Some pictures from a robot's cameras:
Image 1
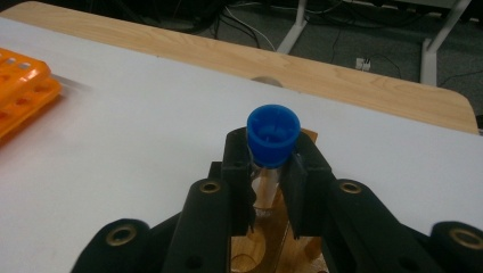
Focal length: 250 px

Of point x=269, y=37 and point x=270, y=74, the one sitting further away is point x=269, y=37.
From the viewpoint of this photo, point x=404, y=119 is 261 millimetres away.
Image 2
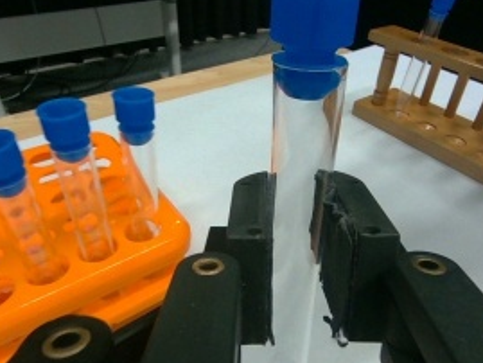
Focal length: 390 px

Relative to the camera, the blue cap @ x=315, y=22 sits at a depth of 57 millimetres.
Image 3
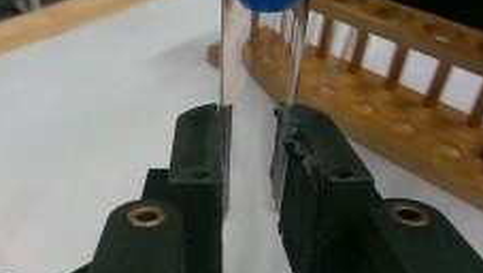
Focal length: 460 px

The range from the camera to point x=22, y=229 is 239 millimetres.
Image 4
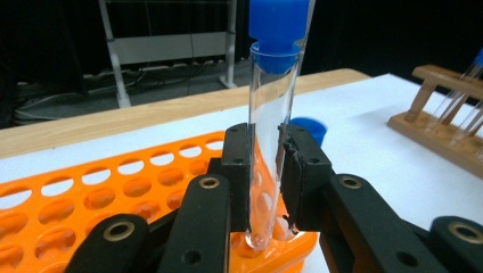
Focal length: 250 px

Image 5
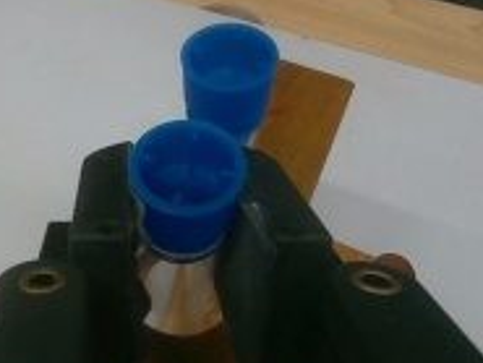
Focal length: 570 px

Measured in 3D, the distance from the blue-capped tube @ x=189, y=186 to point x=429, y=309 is 41 millimetres.
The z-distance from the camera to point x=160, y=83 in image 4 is 1824 millimetres.
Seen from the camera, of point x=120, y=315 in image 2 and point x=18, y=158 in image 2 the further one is point x=120, y=315 in image 2.
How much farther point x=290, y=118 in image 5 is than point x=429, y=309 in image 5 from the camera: 74 millimetres.
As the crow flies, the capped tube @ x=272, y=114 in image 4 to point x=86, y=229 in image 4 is 129 millimetres.
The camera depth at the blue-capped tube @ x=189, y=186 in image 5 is 96 millimetres.
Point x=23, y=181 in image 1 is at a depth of 225 millimetres.
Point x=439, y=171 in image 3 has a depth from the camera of 290 millimetres.
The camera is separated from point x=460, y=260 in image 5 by 234 millimetres.
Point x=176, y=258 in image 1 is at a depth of 47 millimetres.
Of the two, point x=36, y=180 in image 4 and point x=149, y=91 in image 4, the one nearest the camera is point x=36, y=180 in image 4.
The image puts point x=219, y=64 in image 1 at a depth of 361 millimetres.
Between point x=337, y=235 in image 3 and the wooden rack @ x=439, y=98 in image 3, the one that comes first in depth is point x=337, y=235 in image 3.
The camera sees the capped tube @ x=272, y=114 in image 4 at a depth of 70 millimetres.
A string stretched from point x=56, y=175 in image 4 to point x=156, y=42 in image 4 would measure 1513 millimetres.
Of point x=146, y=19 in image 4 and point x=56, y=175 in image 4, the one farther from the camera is point x=146, y=19 in image 4.
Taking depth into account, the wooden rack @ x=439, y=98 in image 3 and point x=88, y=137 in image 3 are 244 millimetres apart.
